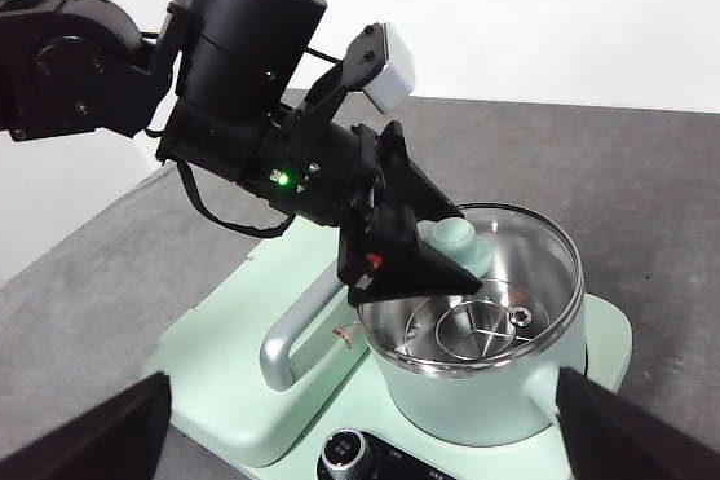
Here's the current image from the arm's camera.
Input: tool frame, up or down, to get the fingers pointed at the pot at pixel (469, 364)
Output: Move down.
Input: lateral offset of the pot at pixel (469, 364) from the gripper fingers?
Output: 6.2 cm right, approximately.
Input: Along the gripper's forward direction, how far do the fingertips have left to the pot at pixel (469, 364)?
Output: About 19.2 cm.
